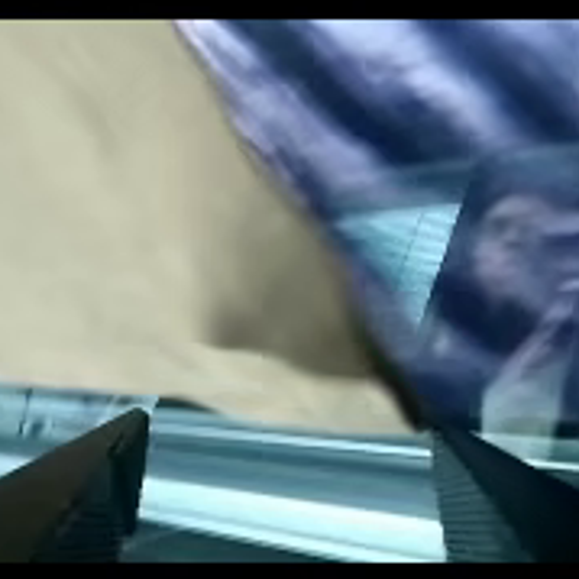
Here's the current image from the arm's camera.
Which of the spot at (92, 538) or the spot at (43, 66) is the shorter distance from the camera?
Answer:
The spot at (92, 538)
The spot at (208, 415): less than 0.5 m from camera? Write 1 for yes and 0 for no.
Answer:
1
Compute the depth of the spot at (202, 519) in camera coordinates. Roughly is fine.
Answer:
Approx. 0.32 m
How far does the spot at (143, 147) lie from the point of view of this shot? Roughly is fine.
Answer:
Approx. 0.15 m
